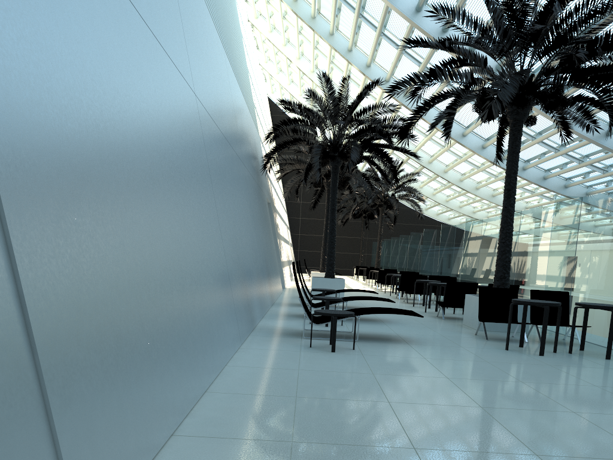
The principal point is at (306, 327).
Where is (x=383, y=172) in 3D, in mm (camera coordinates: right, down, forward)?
(2492, -5018, 16908)

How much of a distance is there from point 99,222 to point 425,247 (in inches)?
767

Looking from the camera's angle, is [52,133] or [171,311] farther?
[171,311]

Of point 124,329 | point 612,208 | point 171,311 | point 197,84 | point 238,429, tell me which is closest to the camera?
point 124,329

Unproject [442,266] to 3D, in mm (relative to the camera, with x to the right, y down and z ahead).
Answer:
(4823, -2136, 18481)

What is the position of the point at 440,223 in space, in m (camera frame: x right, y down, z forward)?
(10.37, -7.98, 40.27)

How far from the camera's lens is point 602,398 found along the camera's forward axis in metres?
5.22

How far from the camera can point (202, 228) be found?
566 centimetres

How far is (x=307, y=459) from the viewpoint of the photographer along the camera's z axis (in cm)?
320

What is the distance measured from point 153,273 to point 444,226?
1610 cm

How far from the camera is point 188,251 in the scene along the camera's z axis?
4832mm

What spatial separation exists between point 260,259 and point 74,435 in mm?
9813

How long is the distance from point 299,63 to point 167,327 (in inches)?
1052

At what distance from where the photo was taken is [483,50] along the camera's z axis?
10.4m

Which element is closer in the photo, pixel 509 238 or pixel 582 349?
pixel 582 349

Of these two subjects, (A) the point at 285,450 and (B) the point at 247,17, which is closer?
(A) the point at 285,450

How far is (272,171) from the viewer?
2564 cm

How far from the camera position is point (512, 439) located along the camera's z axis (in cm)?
378

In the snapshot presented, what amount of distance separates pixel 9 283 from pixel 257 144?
16984mm

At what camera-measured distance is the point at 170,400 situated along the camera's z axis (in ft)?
11.7

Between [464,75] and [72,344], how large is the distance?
33.0ft

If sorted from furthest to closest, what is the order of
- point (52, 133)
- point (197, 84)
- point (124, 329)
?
1. point (197, 84)
2. point (124, 329)
3. point (52, 133)

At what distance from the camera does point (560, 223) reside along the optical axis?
9906 millimetres
